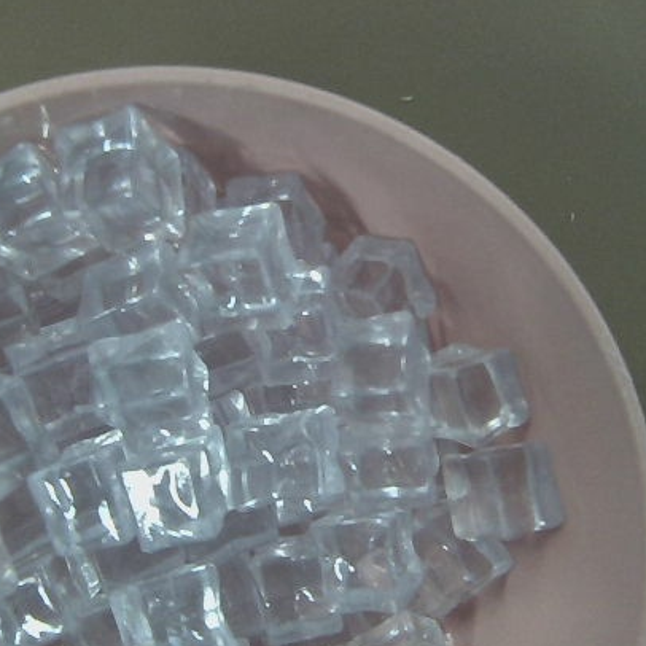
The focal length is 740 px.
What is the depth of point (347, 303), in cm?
18.9
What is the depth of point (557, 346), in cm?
17.0
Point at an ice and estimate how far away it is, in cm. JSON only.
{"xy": [502, 489], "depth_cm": 19.5}
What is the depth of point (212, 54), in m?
0.244
